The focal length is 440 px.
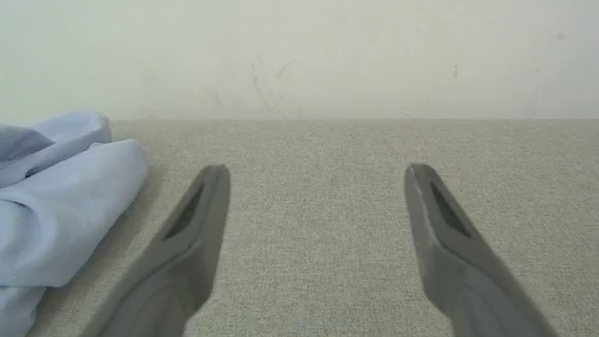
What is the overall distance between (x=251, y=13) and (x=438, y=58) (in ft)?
0.812

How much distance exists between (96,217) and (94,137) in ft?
0.310

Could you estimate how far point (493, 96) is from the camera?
59.2cm

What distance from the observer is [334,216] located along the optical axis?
321 mm

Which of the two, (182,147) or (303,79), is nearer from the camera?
(182,147)

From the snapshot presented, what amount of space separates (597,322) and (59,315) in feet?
0.987

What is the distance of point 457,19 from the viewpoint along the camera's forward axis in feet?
1.733

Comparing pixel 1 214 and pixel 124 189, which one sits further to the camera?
pixel 124 189

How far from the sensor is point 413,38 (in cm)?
54.9

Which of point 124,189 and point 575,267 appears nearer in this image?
point 575,267

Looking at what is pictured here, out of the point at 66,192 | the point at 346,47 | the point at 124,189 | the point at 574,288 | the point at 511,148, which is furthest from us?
the point at 346,47

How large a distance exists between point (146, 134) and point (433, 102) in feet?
1.219

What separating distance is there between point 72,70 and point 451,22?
0.510 m

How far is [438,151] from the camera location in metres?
0.392

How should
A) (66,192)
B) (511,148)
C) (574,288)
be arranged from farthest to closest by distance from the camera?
(511,148)
(66,192)
(574,288)

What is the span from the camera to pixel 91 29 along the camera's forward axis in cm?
58.1

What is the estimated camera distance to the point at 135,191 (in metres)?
0.338

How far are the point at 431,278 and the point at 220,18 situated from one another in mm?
532

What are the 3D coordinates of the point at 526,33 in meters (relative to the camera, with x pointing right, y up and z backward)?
(0.286, 0.169, -0.532)

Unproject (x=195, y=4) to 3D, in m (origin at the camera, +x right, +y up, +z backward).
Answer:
(-0.130, 0.203, -0.547)

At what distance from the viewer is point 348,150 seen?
0.402m

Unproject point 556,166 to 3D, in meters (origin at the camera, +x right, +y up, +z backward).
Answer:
(0.212, 0.000, -0.359)

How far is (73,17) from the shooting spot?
0.573 metres
